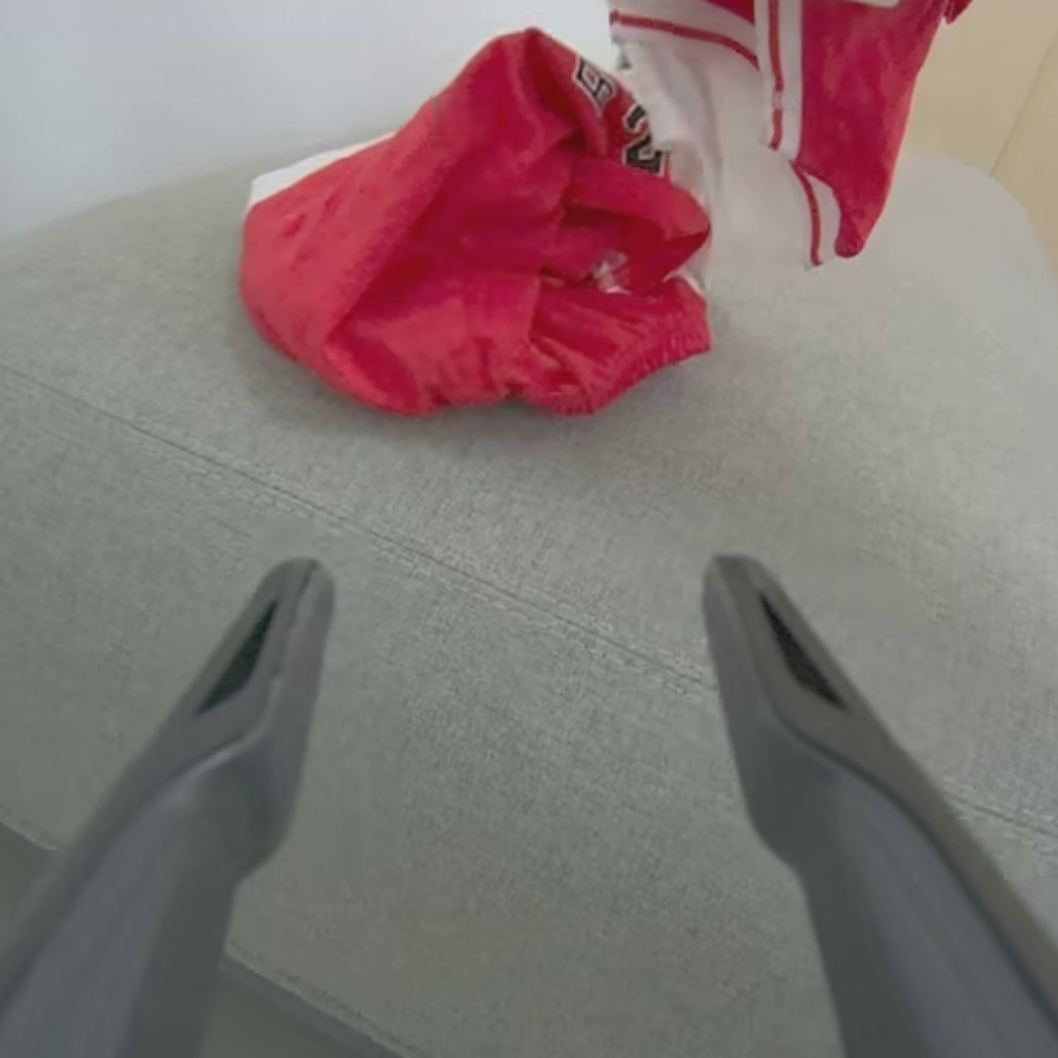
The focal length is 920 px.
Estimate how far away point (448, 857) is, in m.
0.30
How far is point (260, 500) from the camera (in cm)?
31.1
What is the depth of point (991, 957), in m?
0.06
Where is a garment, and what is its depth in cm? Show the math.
Location: (463, 264)
Opposite edges: (393, 134), (580, 412)
Size in the image = sqrt((580 - 393)**2 + (412 - 134)**2) = 335 px
Actual size ~ 11.4 cm
Depth = focal length * actual size / size in the image = 920 * 11.4 / 335 = 31.3 cm
